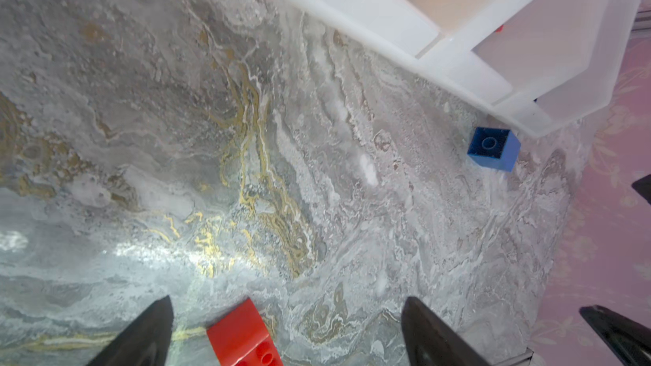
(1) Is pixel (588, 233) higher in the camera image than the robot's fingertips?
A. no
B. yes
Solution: B. yes
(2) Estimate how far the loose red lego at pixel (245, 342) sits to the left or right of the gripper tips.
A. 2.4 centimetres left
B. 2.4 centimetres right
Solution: A. 2.4 centimetres left
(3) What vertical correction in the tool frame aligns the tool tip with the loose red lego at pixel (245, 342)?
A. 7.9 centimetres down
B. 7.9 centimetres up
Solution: A. 7.9 centimetres down
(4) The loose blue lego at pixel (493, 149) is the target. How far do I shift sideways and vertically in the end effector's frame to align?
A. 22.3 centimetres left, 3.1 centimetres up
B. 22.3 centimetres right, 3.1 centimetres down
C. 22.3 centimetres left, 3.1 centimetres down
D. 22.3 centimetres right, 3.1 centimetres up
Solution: B. 22.3 centimetres right, 3.1 centimetres down
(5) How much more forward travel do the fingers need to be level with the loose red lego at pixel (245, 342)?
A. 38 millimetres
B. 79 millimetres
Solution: A. 38 millimetres
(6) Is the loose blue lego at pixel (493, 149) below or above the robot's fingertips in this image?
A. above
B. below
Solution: A. above
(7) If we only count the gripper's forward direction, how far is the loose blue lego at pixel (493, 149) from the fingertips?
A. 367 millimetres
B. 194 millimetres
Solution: B. 194 millimetres
